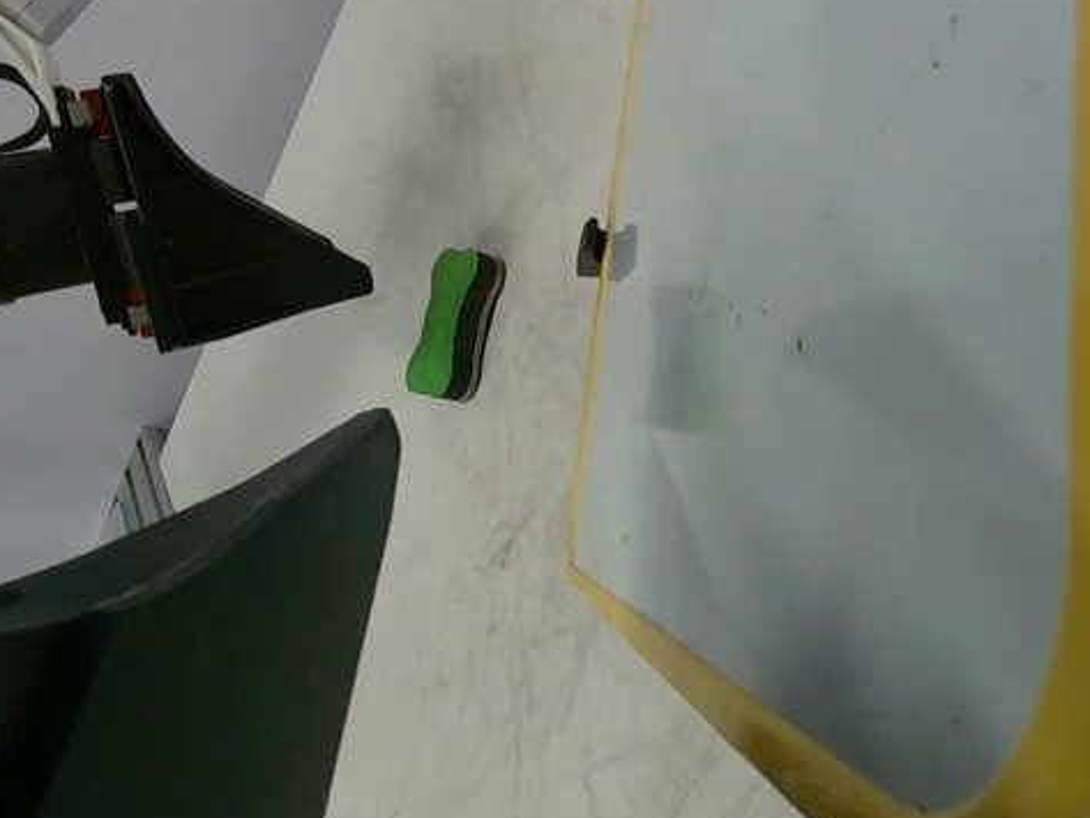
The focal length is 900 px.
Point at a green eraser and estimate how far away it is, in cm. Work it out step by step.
Pixel: (443, 369)
Endpoints: (437, 398), (474, 250)
Size in the image = √((474 - 437)² + (398 - 250)²) = 153 px
True size ≈ 7.0 cm
Distance from the camera = focal length × true size / size in the image = 900 × 7.0 / 153 = 41.2 cm
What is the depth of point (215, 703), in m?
0.09
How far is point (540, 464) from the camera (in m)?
0.37
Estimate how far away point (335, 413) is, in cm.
52.2
